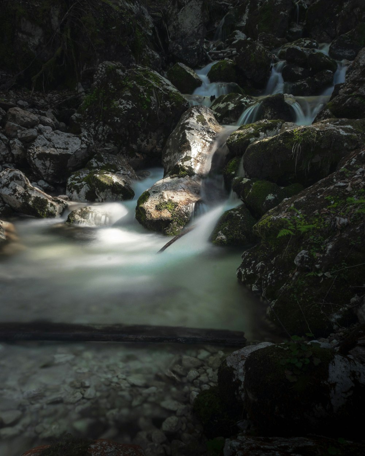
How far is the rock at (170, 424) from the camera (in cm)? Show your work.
Edge pixels: (161, 424), (181, 424)
True size ≈ 15.1 cm
Apparent size = 181 − 161 = 20 px
Focal length ≈ 270 px
Distance = focal length × true size / apparent size = 270 × 15.1 / 20 = 203.8 cm
